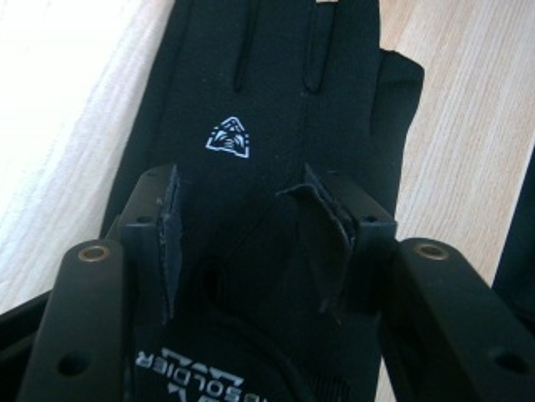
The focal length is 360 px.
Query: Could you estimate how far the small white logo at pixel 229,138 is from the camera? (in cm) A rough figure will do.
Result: 12 cm
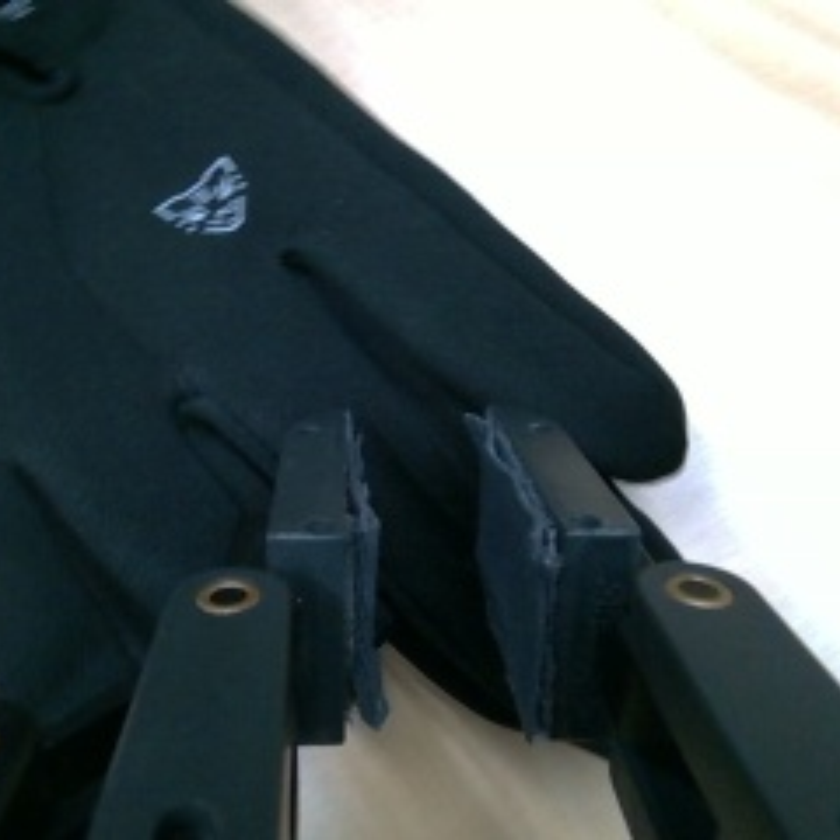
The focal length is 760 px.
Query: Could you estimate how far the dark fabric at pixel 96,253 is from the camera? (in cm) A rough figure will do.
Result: 14 cm
